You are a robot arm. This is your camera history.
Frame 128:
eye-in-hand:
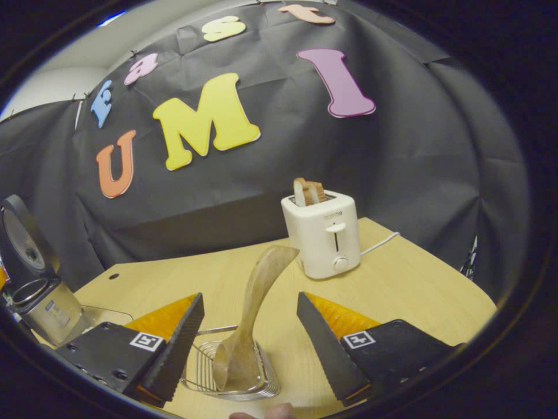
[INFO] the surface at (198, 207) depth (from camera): 58.2 cm.
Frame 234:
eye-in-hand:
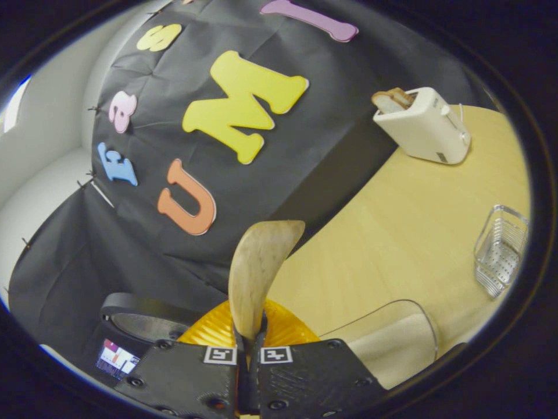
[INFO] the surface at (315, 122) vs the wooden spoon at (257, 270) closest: The wooden spoon at (257, 270).
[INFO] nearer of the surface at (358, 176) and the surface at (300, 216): The surface at (358, 176).
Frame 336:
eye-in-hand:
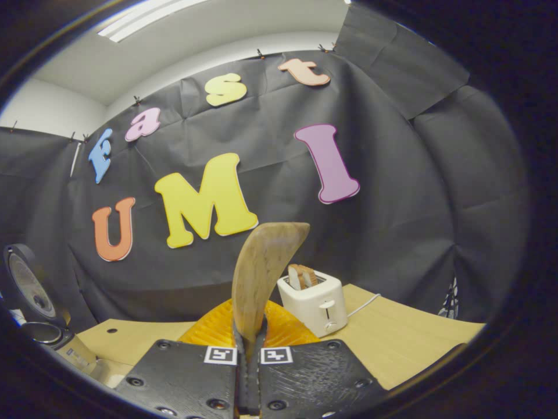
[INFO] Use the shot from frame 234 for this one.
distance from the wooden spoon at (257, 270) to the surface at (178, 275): 111.1 cm.
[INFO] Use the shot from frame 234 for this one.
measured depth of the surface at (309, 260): 61.2 cm.
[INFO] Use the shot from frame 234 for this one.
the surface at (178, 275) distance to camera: 94.7 cm.
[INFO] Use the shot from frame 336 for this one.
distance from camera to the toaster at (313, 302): 34.7 cm.
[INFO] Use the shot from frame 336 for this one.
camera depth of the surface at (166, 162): 64.6 cm.
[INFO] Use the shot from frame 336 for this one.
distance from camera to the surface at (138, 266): 57.2 cm.
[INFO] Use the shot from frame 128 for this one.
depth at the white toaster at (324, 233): 33.1 cm.
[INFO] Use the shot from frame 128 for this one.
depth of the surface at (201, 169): 55.3 cm.
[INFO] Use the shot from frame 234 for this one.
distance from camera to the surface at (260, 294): 8.5 cm.
